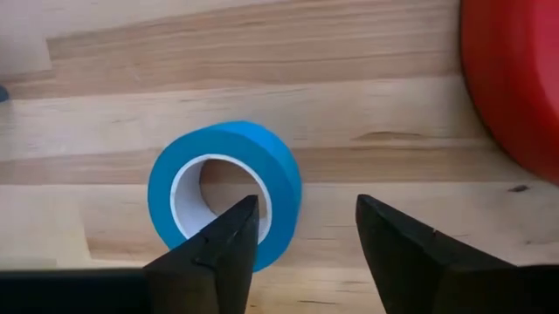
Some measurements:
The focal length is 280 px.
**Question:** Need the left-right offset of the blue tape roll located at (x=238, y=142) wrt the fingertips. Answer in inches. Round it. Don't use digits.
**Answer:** Left one inch.

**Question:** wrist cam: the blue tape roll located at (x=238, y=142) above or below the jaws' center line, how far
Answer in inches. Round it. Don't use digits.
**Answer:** Up one inch.

